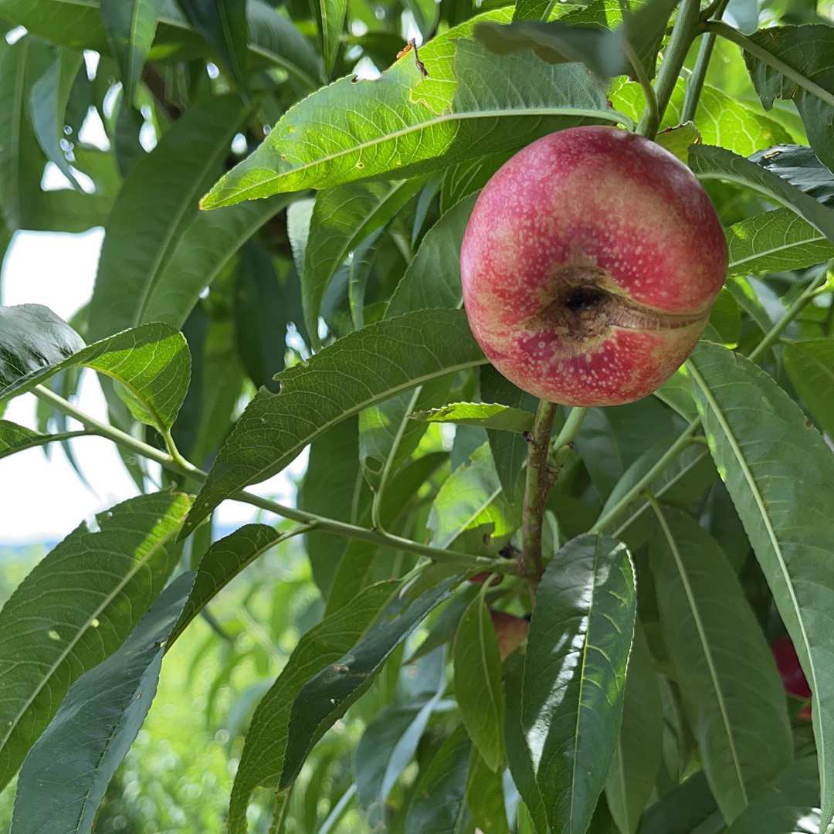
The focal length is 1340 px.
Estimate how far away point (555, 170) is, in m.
0.268
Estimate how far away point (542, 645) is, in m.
0.339
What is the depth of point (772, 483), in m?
0.318
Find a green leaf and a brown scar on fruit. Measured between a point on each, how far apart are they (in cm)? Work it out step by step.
Green leaf: pixel (416, 119), depth ≈ 30.3 cm
Brown scar on fruit: pixel (602, 306), depth ≈ 28.1 cm
Offset across the image ≈ 5.9 cm
Depth offset = 30.3 − 28.1 = 2.2 cm
Distance = √(offset across the image² + depth offset²) = √(5.9² + 2.2²) = 6.3 cm
